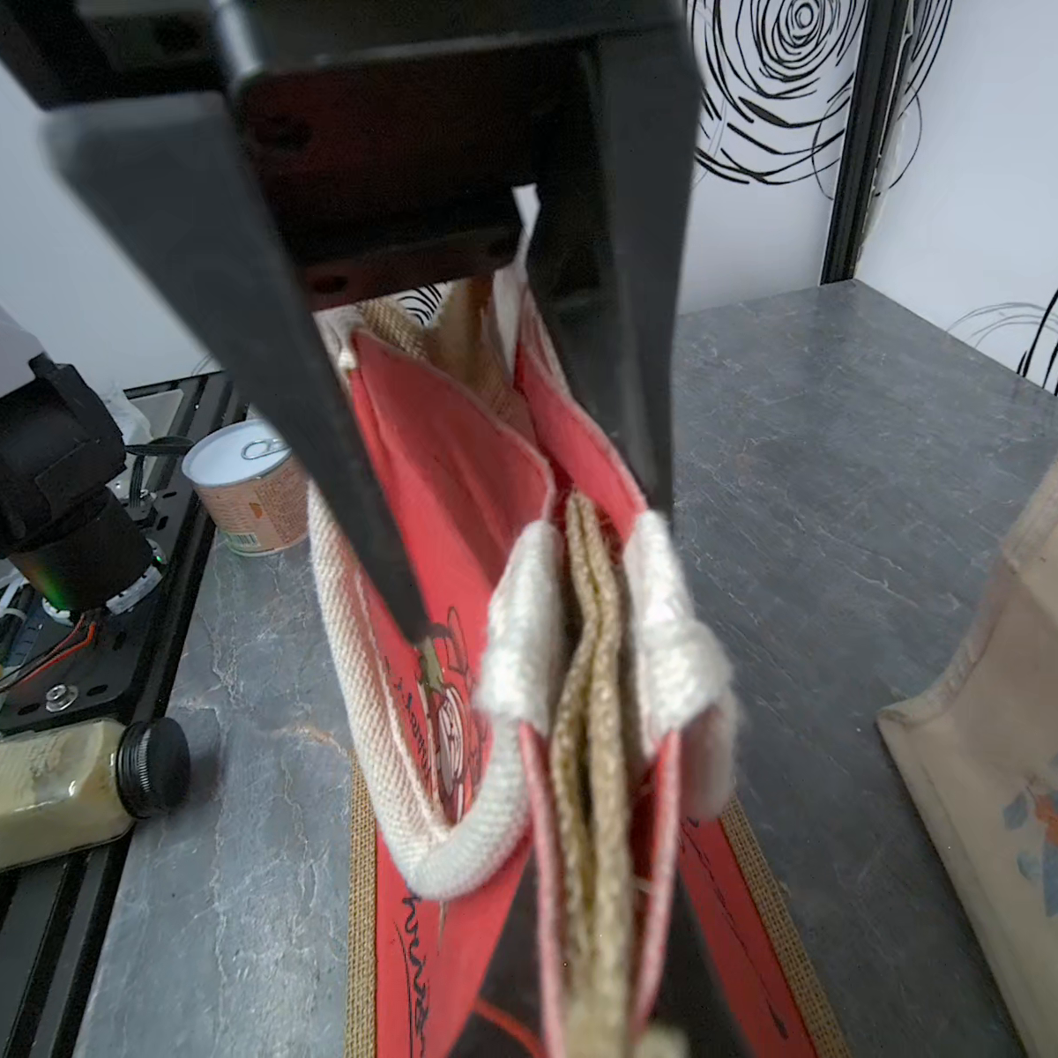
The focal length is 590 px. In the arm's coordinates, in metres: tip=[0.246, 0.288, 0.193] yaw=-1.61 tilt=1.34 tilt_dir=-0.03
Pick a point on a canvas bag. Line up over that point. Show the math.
Canvas bag: pixel (1048, 743)
Going straight down, the gripper lands at: (604, 864)
Offset right in the image ≈ 0.170 m
Offset up in the image ≈ 0.087 m
Image right, in the arm's axes = (cos(yaw), sin(yaw)) = (cos(-1.61), sin(-1.61)) = (-0.039, -0.999)
Image up, in the arm's axes = (-sin(yaw), cos(yaw)) = (0.999, -0.039)
Move = offset right * image right + offset up * image up = 0.170 * (-0.039, -0.999) + 0.087 * (0.999, -0.039) = (0.080, -0.173) m
Target = tip + move = (0.246, 0.288) + (0.080, -0.173) = (0.326, 0.115) m
Distance to move = sqrt(0.080^2 + (-0.173)^2) = 0.191 m
Lined up before the move (within 0.02 m)? 0.191 >= 0.02, so no
